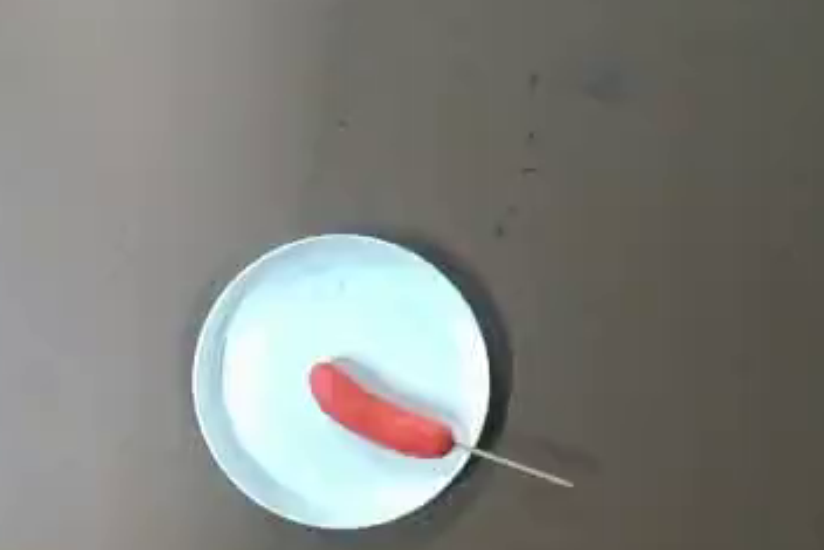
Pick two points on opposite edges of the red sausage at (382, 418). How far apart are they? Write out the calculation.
Physical size ≈ 9.3 cm
Edges: (310, 379), (444, 453)
Apparent size = sqrt((444 - 310)^2 + (453 - 379)^2) = 153 px
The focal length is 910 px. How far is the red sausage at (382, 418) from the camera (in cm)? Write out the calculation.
Distance from the camera = focal length * physical size / apparent size = 910 * 9.3 / 153 = 55.3 cm
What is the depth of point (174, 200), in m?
0.577
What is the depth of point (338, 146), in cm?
57.1
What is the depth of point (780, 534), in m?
0.576
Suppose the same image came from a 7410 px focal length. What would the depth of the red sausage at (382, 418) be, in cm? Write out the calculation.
Distance from the camera = focal length * physical size / apparent size = 7410 * 9.3 / 153 = 450.4 cm
